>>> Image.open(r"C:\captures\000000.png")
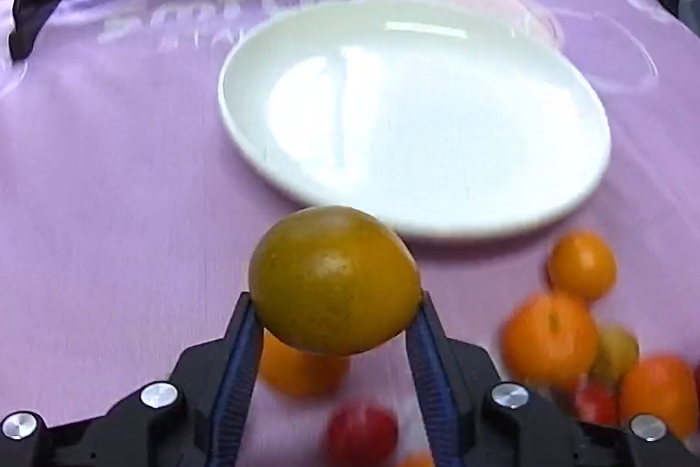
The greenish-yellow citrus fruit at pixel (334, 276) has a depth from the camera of 98 mm.
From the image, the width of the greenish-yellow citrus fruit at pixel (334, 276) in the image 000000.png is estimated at 37 mm.
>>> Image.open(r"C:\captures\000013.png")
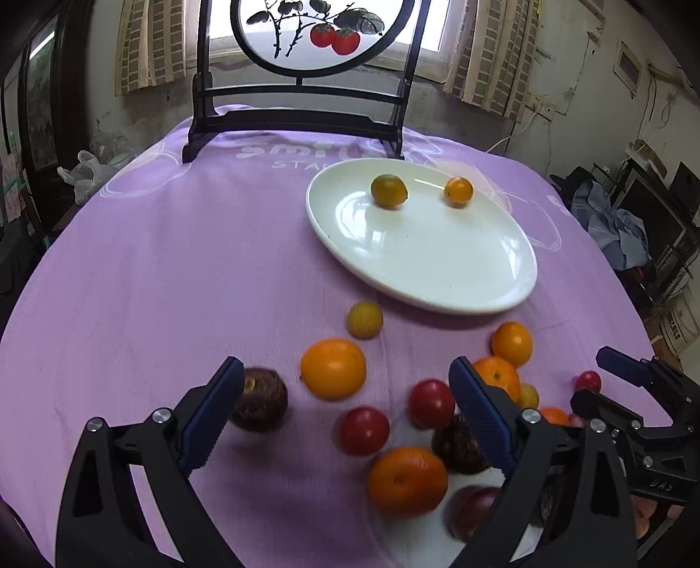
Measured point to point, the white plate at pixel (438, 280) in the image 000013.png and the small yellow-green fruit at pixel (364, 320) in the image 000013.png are 92 mm apart.
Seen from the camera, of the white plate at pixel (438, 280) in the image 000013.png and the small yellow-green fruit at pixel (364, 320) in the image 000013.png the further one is the white plate.
